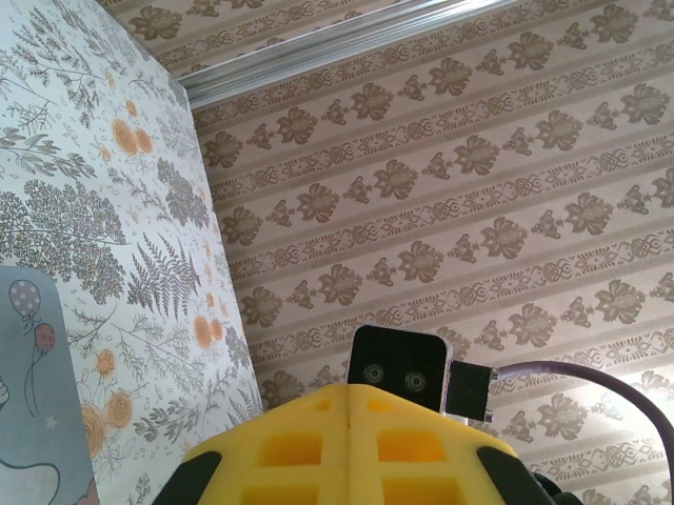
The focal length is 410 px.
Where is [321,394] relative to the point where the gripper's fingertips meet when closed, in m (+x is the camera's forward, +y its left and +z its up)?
(-0.009, 0.006, 0.005)

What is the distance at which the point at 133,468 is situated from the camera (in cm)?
31.8

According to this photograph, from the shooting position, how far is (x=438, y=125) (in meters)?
0.68

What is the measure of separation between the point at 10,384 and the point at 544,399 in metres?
0.66

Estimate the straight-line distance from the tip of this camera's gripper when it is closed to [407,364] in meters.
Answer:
0.09

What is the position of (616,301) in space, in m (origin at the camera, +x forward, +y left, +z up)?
(0.620, -0.421, -0.074)

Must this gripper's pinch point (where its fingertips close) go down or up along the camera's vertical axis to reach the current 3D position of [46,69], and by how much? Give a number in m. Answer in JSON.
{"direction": "up", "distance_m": 0.193}

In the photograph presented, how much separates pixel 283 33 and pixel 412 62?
219 mm

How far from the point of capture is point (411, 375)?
0.17 metres

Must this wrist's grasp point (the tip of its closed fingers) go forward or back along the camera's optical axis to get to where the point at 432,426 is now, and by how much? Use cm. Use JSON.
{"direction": "back", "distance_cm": 2.3}

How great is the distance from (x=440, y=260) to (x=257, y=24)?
0.47 meters

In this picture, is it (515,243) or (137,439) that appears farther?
(515,243)

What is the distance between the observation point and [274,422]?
7.3cm

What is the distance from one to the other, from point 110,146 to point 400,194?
1.385 ft

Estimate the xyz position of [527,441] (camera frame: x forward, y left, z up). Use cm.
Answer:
(61.5, -28.2, -28.5)

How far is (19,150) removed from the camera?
297mm

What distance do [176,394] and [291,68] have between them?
1.817 ft

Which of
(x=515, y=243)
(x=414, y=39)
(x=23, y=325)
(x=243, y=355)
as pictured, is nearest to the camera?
(x=23, y=325)

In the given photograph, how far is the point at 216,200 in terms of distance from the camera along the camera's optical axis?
0.71 meters

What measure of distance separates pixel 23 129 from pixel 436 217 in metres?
0.53

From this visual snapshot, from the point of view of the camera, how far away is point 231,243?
697 mm

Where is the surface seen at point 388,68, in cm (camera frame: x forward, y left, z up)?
(69.5, -8.1, 31.4)

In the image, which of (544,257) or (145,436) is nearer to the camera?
(145,436)

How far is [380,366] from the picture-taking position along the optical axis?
0.18 metres

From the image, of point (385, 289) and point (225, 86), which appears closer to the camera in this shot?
point (385, 289)

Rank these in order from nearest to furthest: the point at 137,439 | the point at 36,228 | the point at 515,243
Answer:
the point at 36,228 < the point at 137,439 < the point at 515,243

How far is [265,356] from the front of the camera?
0.67 meters
